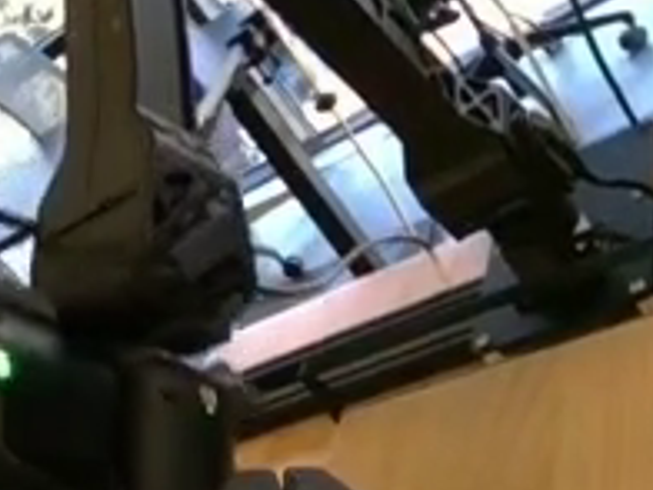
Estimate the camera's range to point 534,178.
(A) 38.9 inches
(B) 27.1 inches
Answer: B
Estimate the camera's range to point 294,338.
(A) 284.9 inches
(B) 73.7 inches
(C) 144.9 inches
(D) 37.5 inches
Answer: D
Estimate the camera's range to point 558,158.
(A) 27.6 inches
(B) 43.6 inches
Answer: A
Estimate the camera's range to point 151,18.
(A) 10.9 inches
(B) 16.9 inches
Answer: B
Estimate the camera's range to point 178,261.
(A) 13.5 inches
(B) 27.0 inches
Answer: A
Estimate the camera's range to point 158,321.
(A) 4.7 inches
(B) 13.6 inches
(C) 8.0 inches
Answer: B
